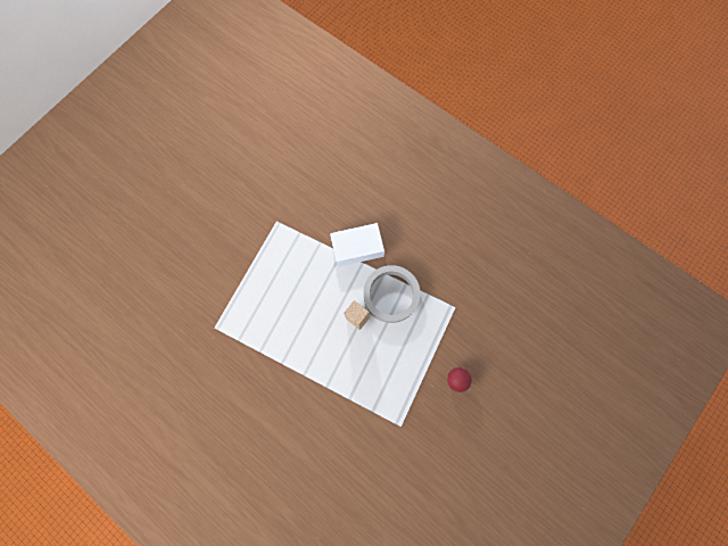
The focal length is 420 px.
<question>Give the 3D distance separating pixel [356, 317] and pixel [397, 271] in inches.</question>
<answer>4.8 inches</answer>
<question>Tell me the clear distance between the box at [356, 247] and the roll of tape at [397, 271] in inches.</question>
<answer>0.9 inches</answer>
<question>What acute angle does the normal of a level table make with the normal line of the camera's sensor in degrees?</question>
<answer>14 degrees</answer>
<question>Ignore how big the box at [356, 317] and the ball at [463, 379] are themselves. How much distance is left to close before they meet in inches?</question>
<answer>6.3 inches</answer>
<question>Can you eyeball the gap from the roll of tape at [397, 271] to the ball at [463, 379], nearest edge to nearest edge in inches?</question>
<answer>4.4 inches</answer>
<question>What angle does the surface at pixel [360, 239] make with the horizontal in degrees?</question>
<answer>0 degrees</answer>
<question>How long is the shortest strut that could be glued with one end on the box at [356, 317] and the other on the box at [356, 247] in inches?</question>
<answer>3.1 inches</answer>
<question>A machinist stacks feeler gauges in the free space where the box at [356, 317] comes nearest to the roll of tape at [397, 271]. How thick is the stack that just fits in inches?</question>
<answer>0.3 inches</answer>
